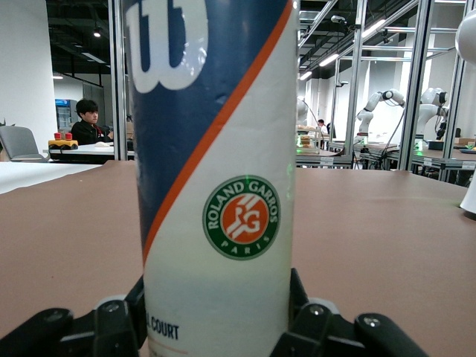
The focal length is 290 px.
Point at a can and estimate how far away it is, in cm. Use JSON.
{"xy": [212, 63], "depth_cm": 8.7}
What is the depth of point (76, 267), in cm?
31.0
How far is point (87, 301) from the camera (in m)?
0.250
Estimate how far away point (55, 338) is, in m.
0.098
